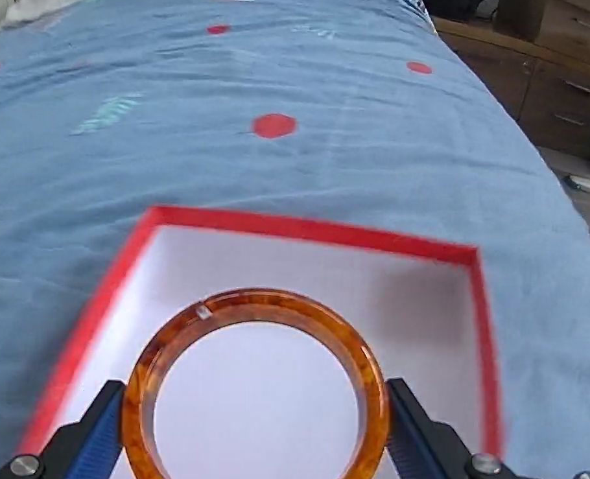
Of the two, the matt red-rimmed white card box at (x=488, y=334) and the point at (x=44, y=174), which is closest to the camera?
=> The closer one is the matt red-rimmed white card box at (x=488, y=334).
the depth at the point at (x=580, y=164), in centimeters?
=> The camera is 134.6 cm from the point at (x=580, y=164).
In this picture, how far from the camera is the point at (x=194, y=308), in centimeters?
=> 11.2 cm from the camera.
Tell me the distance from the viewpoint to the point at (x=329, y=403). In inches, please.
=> That's 7.5 in.
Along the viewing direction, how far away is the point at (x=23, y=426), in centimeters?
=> About 16.2 cm.
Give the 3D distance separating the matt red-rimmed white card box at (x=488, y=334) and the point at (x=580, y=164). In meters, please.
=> ~1.658 m
